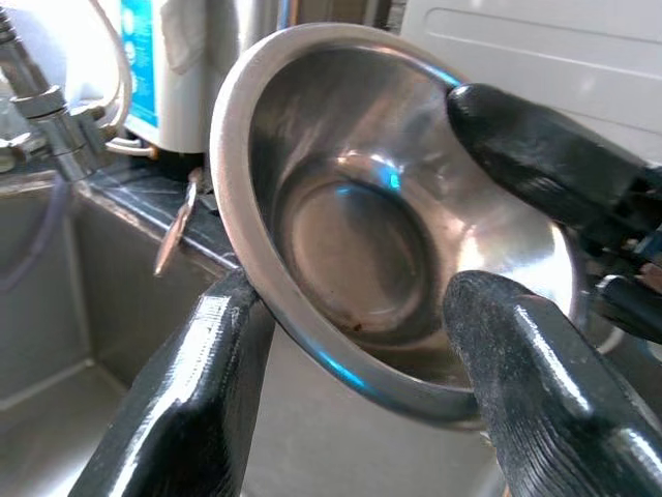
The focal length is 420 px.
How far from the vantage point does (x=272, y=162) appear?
0.432ft

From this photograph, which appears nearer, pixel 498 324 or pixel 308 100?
pixel 498 324

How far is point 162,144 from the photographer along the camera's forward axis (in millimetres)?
383

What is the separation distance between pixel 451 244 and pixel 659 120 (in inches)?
17.17

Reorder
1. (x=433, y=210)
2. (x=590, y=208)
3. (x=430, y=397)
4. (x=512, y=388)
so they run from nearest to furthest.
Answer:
(x=512, y=388), (x=430, y=397), (x=590, y=208), (x=433, y=210)

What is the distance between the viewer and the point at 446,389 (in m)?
0.092

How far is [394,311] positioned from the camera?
15.7 cm

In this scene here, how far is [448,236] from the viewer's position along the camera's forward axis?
0.172m

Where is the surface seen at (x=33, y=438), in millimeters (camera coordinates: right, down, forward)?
(-290, 183, 394)

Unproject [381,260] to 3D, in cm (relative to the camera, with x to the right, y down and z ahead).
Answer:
(1.8, 0.5, 16.5)

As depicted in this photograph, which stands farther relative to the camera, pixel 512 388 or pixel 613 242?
pixel 613 242

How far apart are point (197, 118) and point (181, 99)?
20mm

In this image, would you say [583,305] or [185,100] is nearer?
[583,305]

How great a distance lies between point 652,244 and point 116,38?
1.128ft

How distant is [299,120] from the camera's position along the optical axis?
13.5cm

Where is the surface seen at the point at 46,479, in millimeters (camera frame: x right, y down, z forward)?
(-258, 207, 366)

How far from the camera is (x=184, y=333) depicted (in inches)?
2.68

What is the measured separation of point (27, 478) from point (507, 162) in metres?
0.464

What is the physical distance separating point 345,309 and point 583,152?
95 millimetres

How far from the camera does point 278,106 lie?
0.123 m

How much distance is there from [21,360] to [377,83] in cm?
45.7

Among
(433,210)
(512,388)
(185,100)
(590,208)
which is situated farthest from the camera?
(185,100)

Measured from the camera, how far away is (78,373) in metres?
0.460
